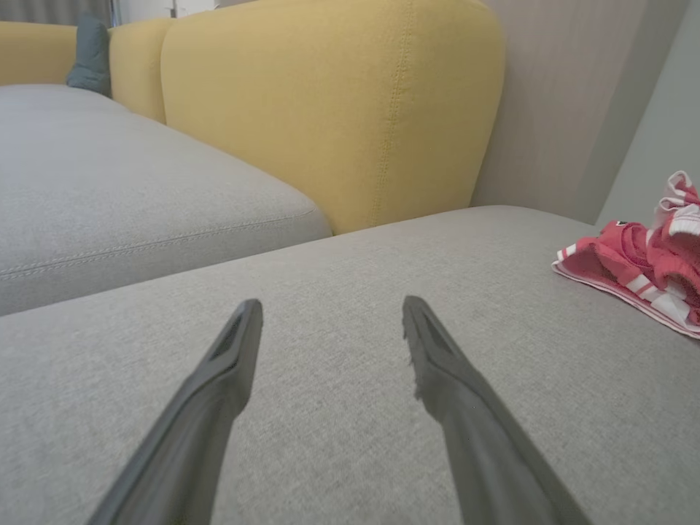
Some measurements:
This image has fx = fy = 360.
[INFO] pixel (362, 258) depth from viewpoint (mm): 340
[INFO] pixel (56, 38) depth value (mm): 1849
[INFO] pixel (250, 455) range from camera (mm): 146
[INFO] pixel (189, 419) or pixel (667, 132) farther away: pixel (667, 132)
